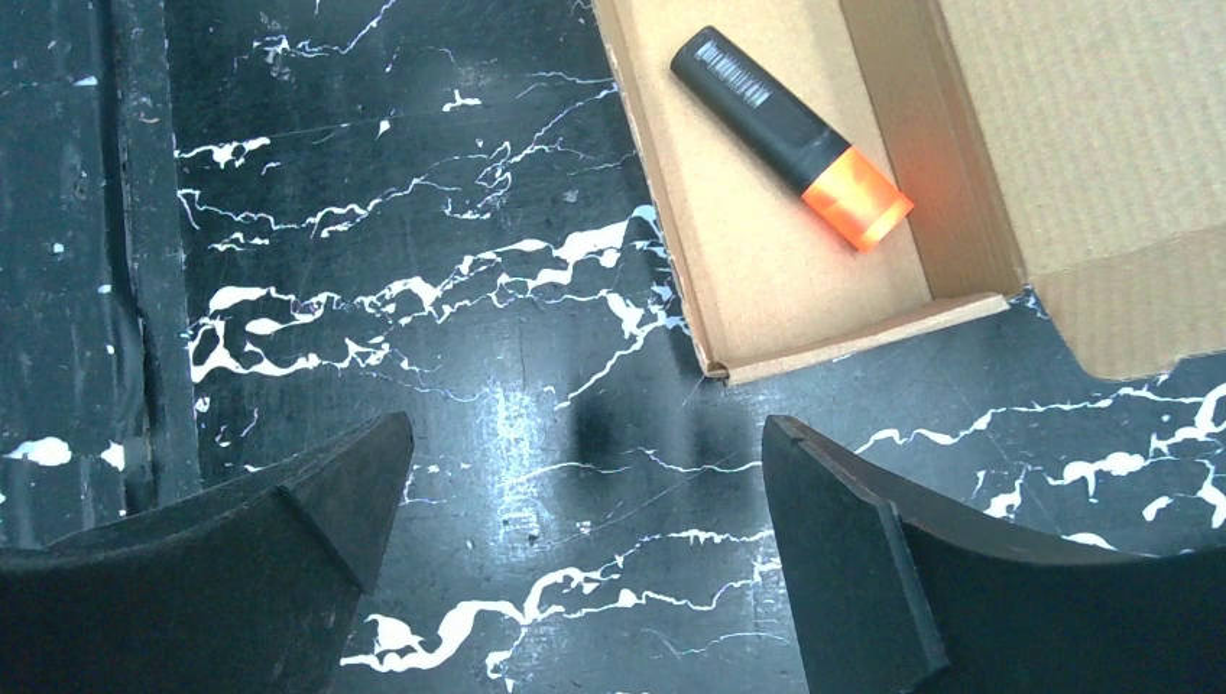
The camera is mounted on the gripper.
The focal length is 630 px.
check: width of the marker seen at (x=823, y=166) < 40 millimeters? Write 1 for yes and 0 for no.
1
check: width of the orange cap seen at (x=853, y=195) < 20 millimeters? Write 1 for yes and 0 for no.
0
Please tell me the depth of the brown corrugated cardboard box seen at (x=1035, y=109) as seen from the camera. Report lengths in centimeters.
18.1 centimeters
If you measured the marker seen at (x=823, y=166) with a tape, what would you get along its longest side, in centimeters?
10.4 centimeters
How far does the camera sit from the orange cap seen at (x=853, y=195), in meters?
0.229 meters
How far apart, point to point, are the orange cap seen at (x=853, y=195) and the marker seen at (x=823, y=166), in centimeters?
1.5 centimeters
